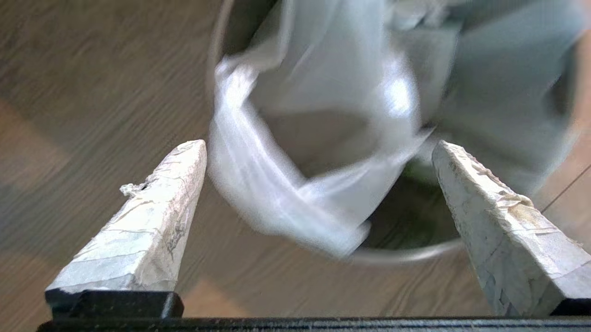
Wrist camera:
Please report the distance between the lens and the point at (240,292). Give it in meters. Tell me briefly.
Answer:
The z-distance from the camera to the point at (240,292) is 0.519m.
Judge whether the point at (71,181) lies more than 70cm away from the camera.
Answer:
No
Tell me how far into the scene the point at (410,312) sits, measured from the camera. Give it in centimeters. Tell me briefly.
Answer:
Looking through the camera, the point at (410,312) is about 57.7cm away.
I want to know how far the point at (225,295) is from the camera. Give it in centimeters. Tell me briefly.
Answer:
Measured from the camera, the point at (225,295) is 51.4cm away.
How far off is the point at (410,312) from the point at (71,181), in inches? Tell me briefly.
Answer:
The point at (410,312) lies at a distance from the point at (71,181) of about 24.8in.
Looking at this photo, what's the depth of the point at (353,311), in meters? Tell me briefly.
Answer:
Seen from the camera, the point at (353,311) lies at a depth of 0.565m.
